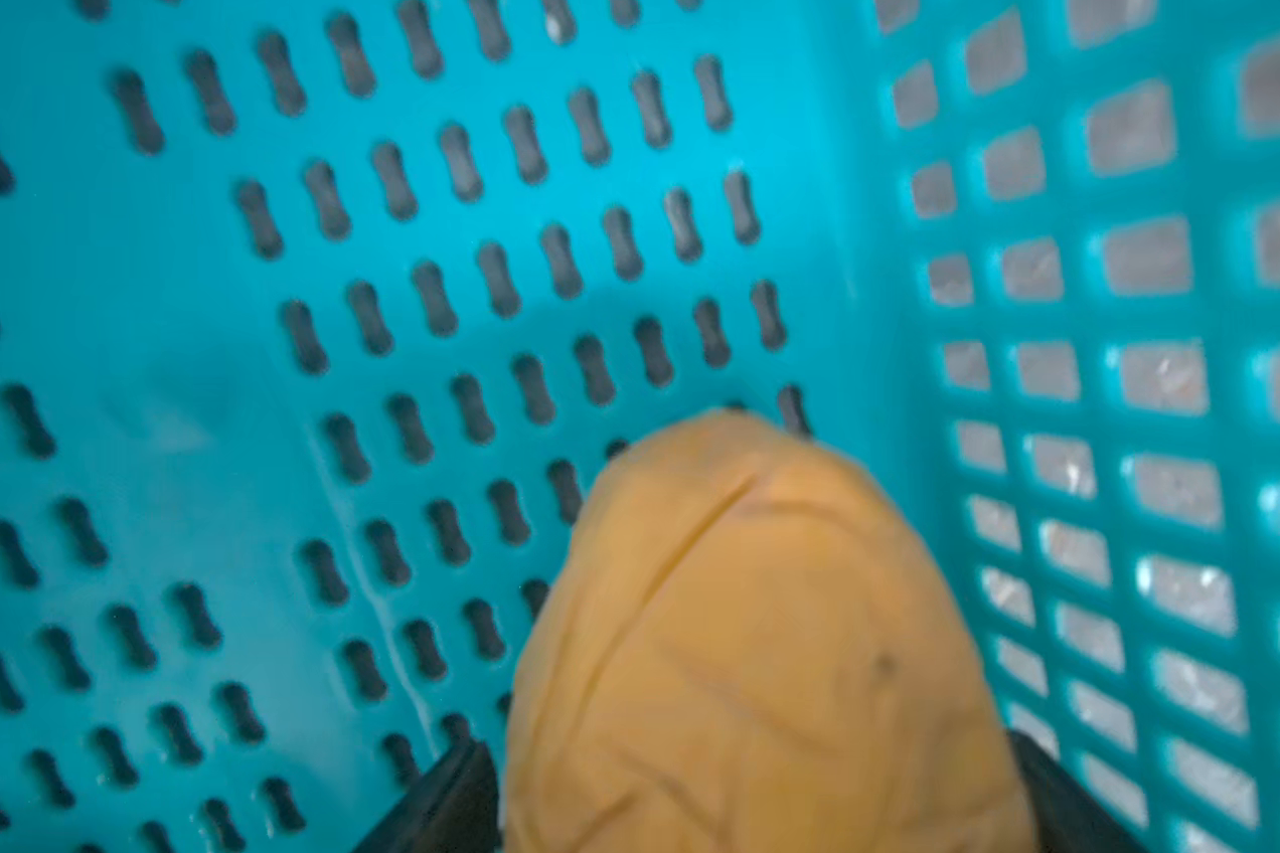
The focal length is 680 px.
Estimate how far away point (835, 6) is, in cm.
9.0
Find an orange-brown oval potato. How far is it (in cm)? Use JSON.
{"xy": [804, 783], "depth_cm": 6.1}
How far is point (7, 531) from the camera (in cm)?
9.3
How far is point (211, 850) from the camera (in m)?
0.102
